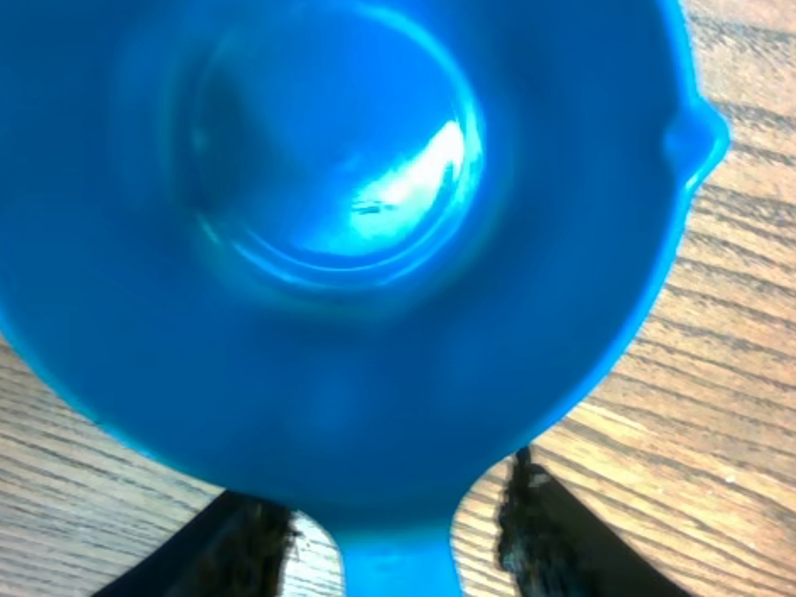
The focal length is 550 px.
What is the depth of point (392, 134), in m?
0.106
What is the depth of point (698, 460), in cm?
14.1
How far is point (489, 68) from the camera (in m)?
0.100
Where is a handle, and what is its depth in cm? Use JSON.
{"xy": [399, 562], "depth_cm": 7.6}
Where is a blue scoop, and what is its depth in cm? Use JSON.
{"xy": [301, 219], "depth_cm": 10.9}
